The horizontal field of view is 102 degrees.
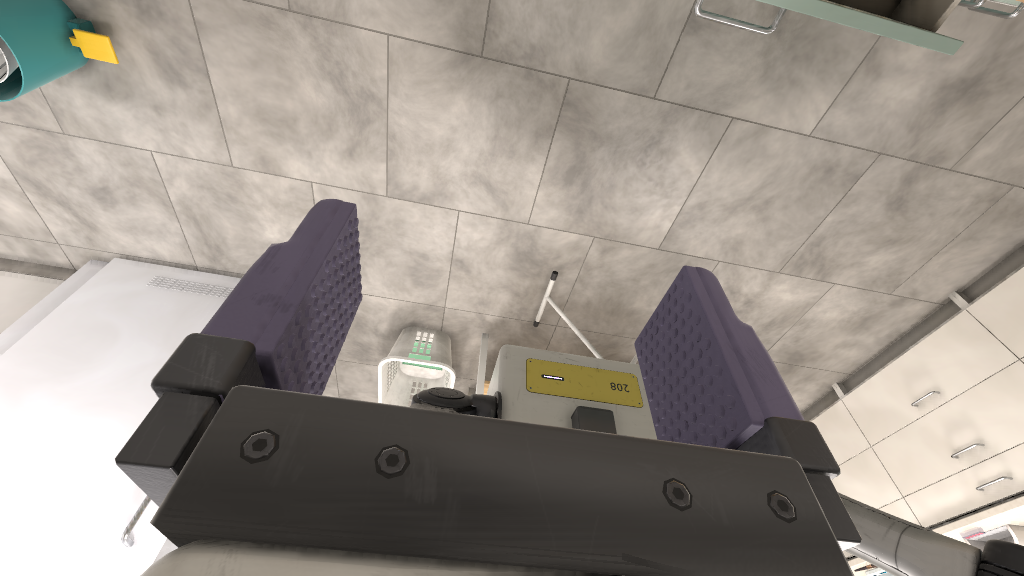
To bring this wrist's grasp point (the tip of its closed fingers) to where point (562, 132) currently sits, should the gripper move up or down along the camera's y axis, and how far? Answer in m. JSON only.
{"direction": "up", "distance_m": 0.569}

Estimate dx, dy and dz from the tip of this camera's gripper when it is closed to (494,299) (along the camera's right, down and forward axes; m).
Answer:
(-0.090, 0.060, 1.987)

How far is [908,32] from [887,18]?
0.202 ft

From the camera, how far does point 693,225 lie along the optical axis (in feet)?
5.860

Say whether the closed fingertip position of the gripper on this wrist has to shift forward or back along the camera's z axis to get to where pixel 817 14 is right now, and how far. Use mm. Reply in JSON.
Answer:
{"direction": "forward", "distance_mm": 423}

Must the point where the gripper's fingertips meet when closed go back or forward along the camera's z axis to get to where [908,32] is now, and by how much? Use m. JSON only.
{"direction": "forward", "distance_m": 0.435}

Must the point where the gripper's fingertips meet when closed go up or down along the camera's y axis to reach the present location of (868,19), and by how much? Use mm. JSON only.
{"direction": "up", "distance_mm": 357}

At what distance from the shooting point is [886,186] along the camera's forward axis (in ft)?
5.381

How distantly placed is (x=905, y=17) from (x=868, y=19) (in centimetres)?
14.3

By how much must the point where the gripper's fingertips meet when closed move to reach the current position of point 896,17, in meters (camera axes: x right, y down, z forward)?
(0.591, -0.415, 0.510)

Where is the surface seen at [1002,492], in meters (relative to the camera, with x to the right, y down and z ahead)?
(1.998, 0.833, 1.696)

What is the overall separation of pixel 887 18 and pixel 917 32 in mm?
61

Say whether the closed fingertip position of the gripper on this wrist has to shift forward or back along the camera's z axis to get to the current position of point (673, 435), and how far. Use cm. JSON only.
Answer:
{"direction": "back", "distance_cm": 1.8}

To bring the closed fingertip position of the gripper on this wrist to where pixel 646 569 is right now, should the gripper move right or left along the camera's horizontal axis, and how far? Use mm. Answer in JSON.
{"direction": "right", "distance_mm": 17}

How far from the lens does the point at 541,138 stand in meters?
1.545

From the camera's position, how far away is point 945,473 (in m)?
1.894

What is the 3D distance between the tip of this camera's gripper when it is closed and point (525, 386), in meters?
0.595

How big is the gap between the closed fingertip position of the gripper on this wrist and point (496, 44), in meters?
1.440

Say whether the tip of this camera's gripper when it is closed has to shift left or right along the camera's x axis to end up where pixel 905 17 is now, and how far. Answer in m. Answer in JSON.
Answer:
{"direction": "right", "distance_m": 0.591}

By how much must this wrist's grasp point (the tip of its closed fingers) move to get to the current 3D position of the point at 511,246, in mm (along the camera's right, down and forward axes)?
(-3, -186, 1756)
